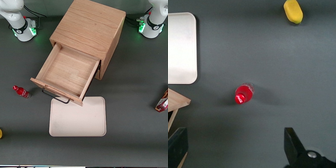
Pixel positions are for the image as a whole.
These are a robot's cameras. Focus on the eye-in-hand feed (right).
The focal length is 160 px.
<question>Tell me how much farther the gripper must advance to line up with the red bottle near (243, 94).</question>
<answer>Roughly 0.277 meters</answer>
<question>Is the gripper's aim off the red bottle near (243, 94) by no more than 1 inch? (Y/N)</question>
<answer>N</answer>
